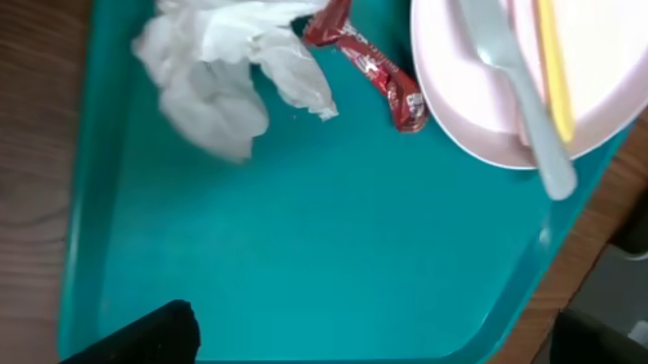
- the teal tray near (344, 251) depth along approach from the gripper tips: 0.146 meters
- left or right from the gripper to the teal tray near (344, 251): left
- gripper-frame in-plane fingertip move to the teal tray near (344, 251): left by 0.019 meters, down by 0.088 meters
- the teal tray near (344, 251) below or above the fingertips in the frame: above
